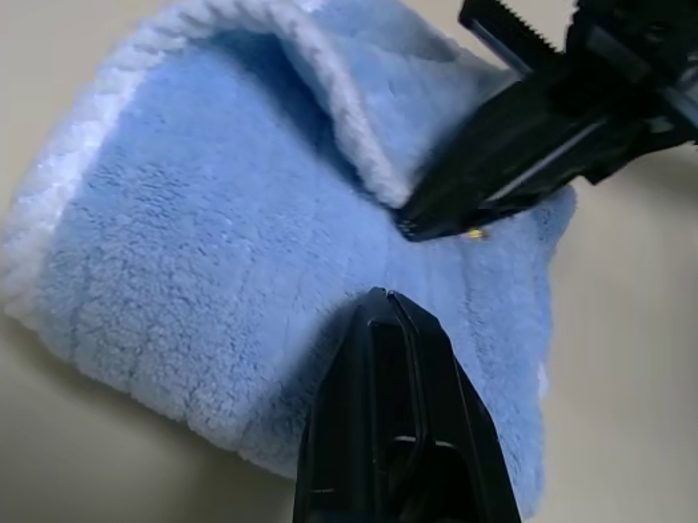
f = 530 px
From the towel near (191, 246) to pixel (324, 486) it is 6.8cm.
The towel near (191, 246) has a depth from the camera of 12.3cm.
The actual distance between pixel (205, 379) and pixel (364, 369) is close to 3.8cm.
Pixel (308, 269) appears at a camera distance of 13.3cm.
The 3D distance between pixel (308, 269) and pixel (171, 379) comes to 4.2cm.
